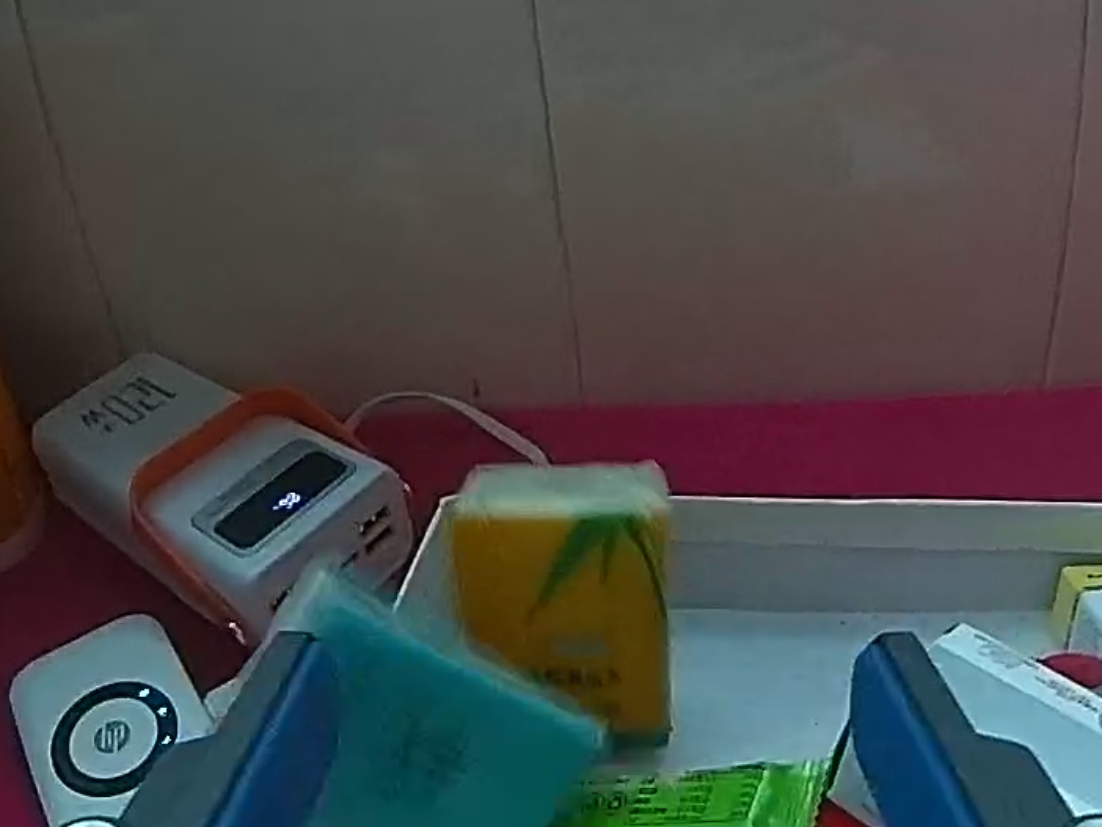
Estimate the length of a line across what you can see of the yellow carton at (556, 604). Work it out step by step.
Physical size ≈ 5.0 cm
Edge pixels: (442, 603), (665, 605)
Size in pixels = √((665 − 442)² + (605 − 603)²) = 223 px
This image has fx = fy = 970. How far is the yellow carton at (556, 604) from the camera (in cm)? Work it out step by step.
Distance = focal length × physical size ÷ size in pixels = 970 × 5.0 ÷ 223 = 21.7 cm
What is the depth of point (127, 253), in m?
0.350
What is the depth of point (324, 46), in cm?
30.5
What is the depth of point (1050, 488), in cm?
32.1
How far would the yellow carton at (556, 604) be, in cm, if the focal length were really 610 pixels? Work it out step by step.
Distance = focal length × physical size ÷ size in pixels = 610 × 5.0 ÷ 223 = 13.7 cm
